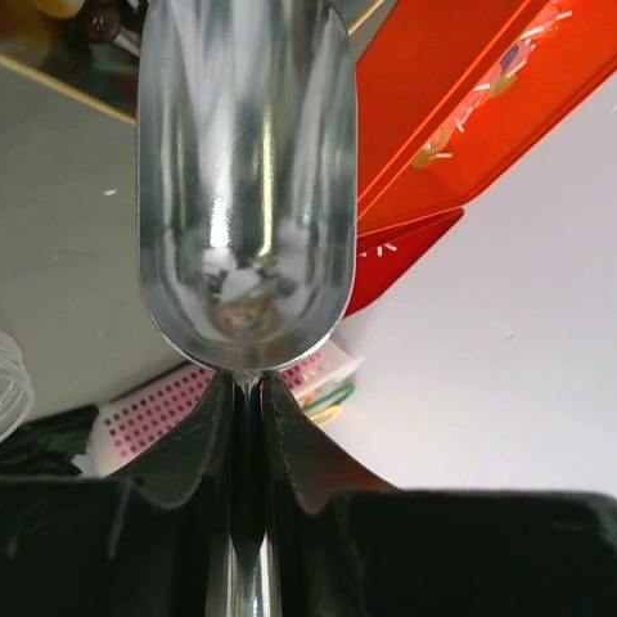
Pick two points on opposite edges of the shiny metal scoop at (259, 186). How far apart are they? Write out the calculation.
Actual size ≈ 5.4 cm
Edge pixels: (139, 186), (355, 186)
Size in the image = 355 - 139 = 216 px
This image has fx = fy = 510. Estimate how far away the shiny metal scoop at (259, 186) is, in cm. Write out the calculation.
Depth = focal length × actual size / size in the image = 510 × 5.4 / 216 = 12.8 cm
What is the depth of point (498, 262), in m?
0.526
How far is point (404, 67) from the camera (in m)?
0.252
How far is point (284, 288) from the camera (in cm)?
13.0
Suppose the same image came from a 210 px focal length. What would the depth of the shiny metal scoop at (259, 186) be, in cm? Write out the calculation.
Depth = focal length × actual size / size in the image = 210 × 5.4 / 216 = 5.2 cm
